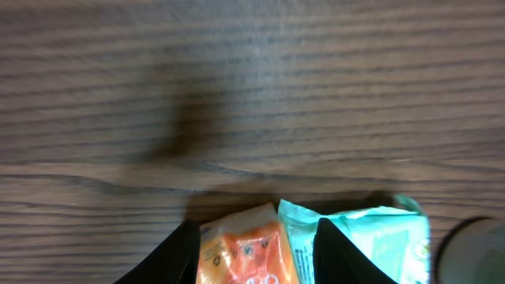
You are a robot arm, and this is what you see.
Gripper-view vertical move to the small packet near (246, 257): down
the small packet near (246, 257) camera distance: 11cm
